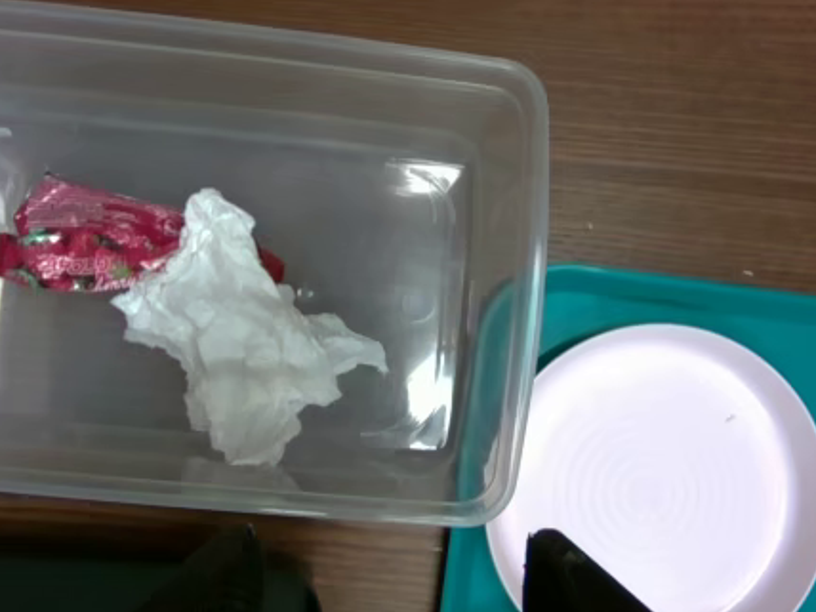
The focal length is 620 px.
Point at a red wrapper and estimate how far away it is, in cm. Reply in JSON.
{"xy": [71, 248], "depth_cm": 28.8}
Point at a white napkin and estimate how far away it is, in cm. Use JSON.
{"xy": [243, 334], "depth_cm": 29.3}
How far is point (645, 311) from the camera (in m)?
0.346
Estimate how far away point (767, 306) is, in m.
0.344
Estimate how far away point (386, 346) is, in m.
0.337
